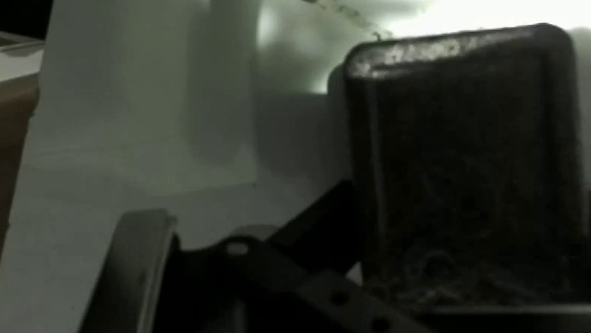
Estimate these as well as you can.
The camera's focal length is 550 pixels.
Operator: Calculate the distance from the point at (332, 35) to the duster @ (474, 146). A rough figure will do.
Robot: About 51 mm, straight-line.
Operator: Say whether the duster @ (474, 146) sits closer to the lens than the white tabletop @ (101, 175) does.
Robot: Yep
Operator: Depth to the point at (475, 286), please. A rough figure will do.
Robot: Looks like 126 mm.
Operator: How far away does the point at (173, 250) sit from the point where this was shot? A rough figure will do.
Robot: Approximately 113 mm.
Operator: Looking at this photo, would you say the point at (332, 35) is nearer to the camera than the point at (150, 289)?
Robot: Nope
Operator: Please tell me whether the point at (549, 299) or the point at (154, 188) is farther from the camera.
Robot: The point at (154, 188) sits farther back.
